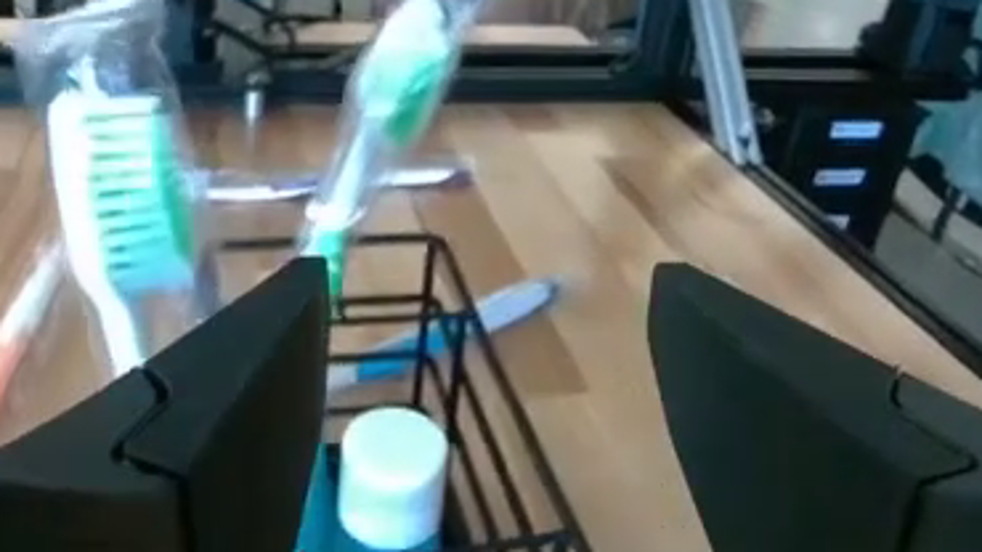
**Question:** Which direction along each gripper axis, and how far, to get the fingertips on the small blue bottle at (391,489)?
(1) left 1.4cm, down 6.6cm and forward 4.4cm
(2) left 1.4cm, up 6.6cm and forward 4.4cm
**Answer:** (1) left 1.4cm, down 6.6cm and forward 4.4cm

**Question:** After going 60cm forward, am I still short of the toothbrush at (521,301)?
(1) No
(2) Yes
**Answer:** (1) No

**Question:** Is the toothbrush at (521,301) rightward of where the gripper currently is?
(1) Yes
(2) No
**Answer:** (1) Yes

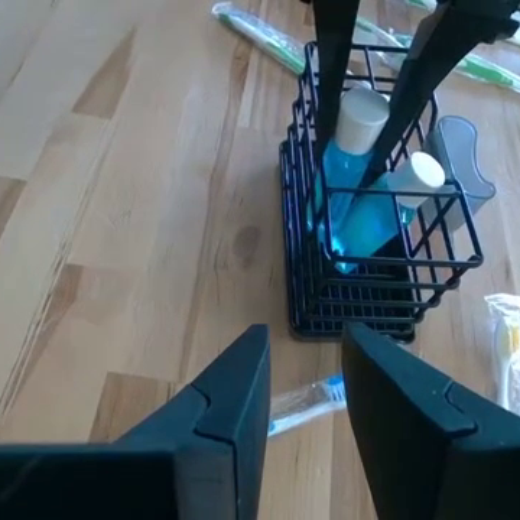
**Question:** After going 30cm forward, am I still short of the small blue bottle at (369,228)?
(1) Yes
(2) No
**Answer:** (2) No

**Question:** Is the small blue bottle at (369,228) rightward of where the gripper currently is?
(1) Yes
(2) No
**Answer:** (1) Yes

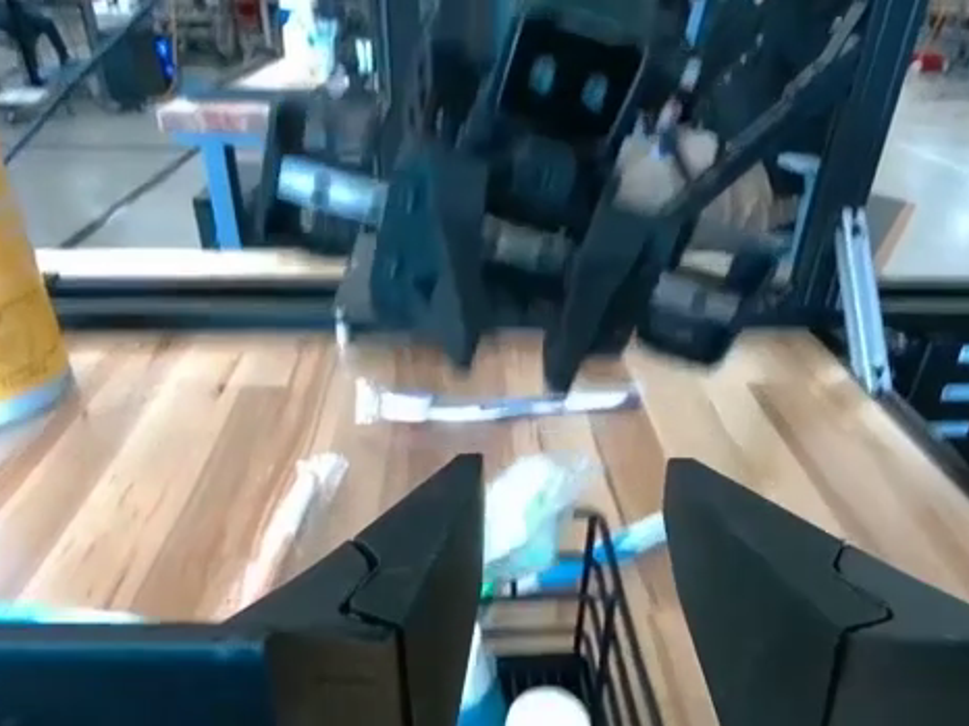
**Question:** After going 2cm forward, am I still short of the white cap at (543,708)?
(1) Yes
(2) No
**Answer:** (1) Yes

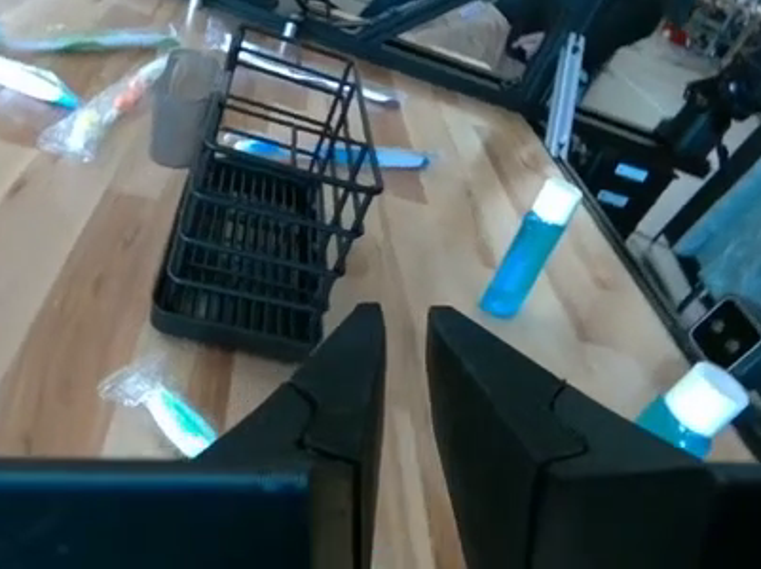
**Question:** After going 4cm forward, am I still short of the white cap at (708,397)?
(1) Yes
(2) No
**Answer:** (1) Yes

